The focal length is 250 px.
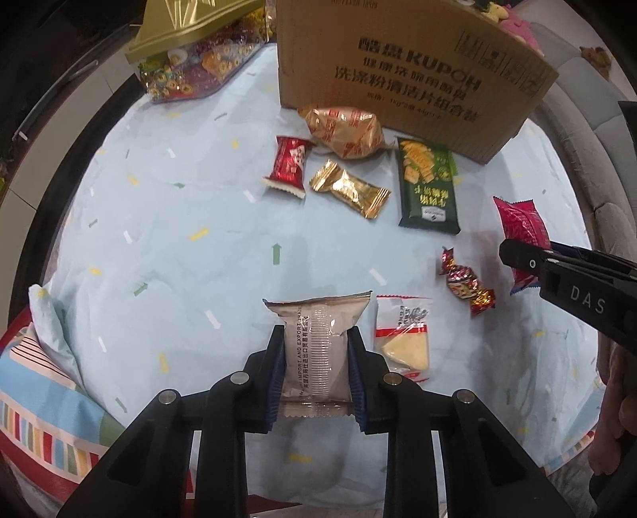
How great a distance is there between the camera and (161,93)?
0.675 feet

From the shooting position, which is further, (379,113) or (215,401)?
(379,113)

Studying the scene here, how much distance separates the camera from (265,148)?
0.642 ft

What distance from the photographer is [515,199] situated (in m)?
0.200

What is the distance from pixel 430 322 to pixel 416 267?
4.2 cm

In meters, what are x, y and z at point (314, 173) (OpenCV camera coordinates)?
(-0.001, -0.078, 0.188)

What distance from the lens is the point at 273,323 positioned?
155mm

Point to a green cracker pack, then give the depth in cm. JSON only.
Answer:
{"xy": [428, 185], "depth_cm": 17.3}

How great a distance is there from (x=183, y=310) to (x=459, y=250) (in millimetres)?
217

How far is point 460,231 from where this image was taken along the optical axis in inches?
7.14

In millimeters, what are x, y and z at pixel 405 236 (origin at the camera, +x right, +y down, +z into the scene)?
(68, -26, 177)

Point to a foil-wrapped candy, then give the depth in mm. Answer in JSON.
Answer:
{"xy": [466, 281], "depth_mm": 152}

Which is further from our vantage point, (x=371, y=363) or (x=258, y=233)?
(x=258, y=233)

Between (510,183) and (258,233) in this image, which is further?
(510,183)

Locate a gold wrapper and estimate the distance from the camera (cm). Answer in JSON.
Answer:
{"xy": [351, 189], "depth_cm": 17.8}

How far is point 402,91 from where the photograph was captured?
16.0 cm

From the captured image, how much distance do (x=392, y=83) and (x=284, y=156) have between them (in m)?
0.116

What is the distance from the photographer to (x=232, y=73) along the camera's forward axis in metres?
0.231

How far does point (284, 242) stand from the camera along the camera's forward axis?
6.73 inches

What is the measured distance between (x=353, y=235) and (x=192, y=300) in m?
0.125

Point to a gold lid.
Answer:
(189, 25)

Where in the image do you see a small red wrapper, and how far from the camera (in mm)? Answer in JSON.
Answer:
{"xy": [289, 165], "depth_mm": 172}

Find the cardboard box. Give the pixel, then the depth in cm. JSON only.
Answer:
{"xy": [411, 79], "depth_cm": 14.6}
